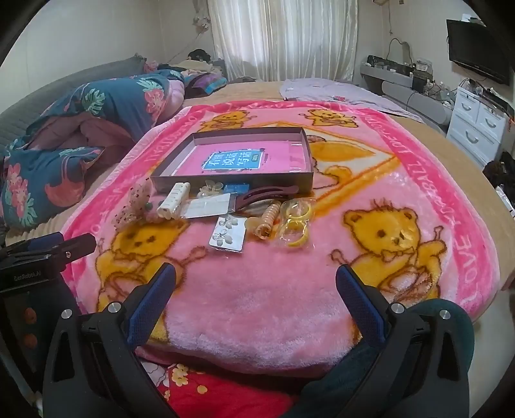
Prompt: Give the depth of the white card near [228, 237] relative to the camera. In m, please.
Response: 0.241m.

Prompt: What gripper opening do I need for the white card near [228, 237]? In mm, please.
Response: 41mm.

